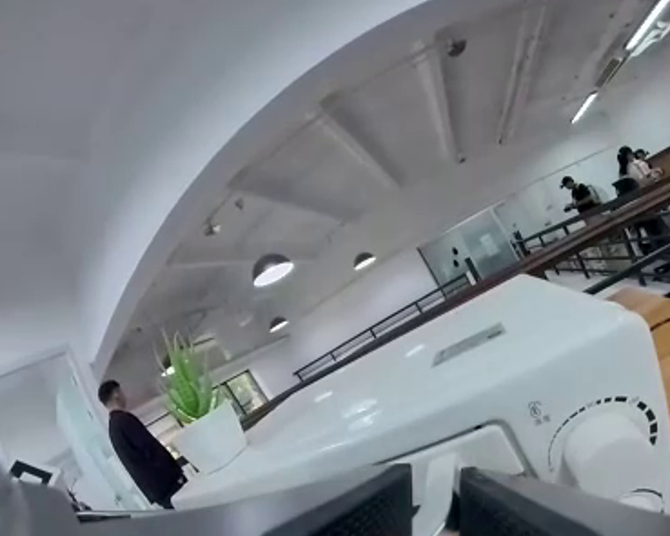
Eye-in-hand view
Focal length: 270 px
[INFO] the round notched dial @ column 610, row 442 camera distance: 2 in
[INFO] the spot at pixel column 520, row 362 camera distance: 3 in
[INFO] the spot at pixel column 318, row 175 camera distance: 173 in
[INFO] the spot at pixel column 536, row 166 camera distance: 177 in
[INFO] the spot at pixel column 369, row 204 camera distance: 230 in
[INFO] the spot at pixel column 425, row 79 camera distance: 128 in
